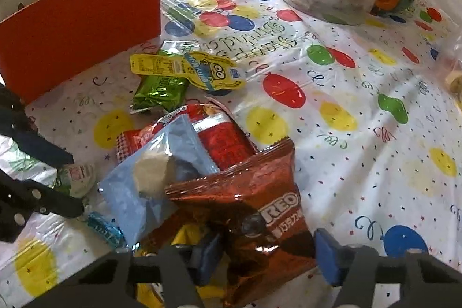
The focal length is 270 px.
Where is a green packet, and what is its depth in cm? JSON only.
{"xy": [166, 92], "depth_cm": 22.2}
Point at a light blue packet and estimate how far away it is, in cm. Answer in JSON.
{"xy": [138, 214], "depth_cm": 16.3}
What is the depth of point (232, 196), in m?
0.132
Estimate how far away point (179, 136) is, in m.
0.173
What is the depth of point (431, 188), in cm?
26.0
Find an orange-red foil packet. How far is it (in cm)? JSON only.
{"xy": [252, 199], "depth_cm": 13.2}
